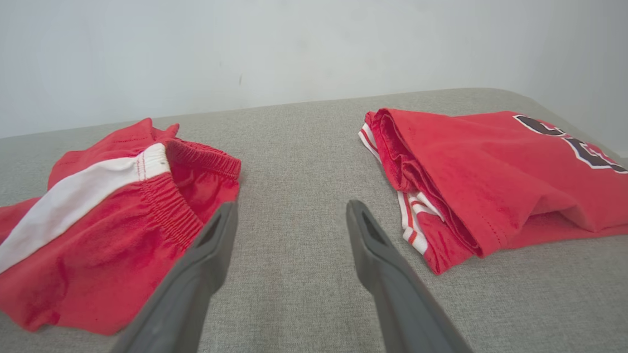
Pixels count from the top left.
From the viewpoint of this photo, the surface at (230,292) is 17.7 cm away.
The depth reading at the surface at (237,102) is 59.1 cm.
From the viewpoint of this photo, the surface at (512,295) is 16.7 cm away.
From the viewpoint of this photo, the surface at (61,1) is 47.3 cm away.
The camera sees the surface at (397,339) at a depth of 6.3 cm.
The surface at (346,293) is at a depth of 17.3 cm.
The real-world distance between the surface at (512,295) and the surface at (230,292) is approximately 18.3 cm.
